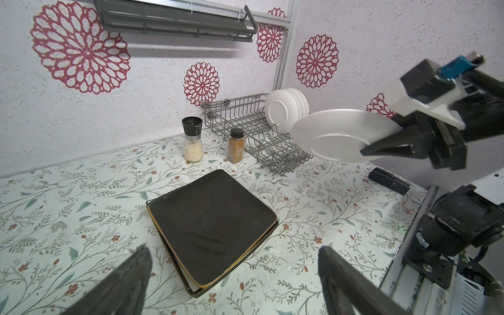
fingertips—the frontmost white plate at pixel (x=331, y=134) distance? 270 mm
